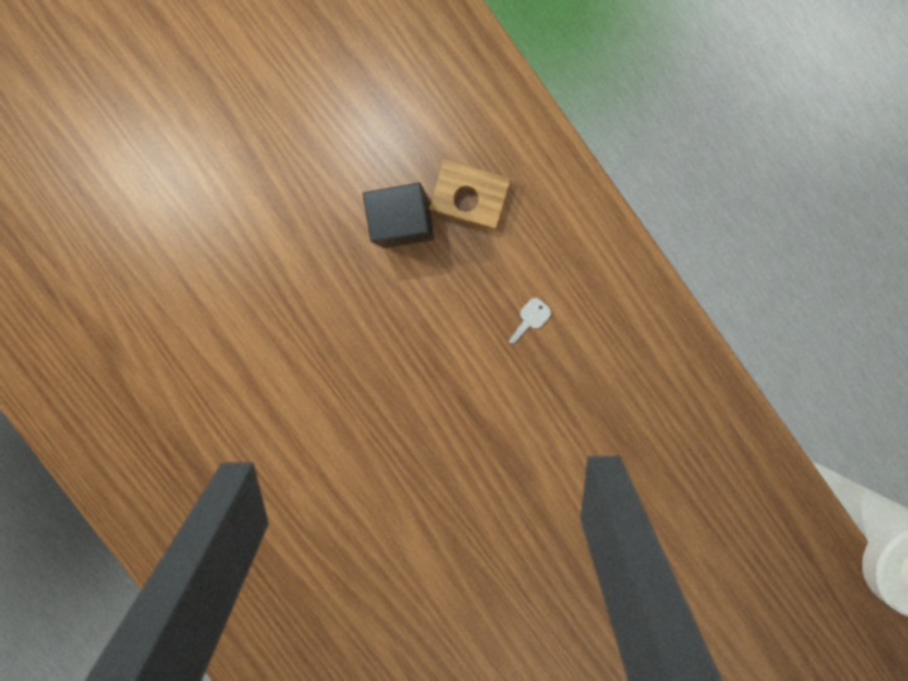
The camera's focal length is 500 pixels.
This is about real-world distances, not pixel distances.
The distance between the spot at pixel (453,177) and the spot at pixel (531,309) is 142mm.
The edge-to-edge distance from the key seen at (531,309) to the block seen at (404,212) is 106mm.
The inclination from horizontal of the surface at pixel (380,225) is 0 degrees.
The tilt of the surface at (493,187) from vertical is 90 degrees.
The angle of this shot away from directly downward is 6 degrees.
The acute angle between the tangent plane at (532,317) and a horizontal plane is 1 degree.
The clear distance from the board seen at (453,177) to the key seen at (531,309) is 73mm.
